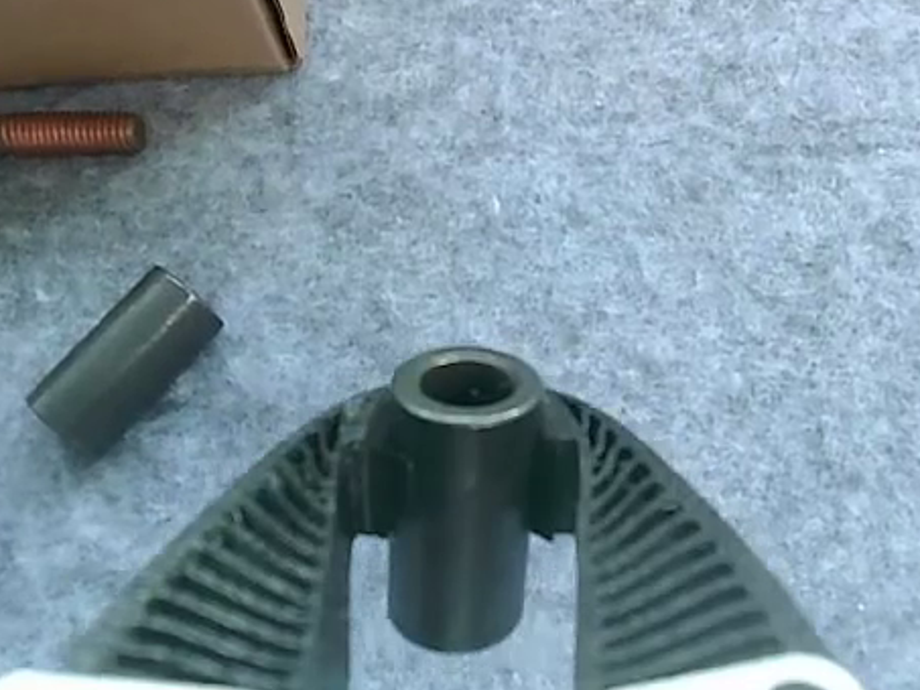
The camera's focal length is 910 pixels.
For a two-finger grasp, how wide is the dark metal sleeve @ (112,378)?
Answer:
Best guess: 1.8 centimeters.
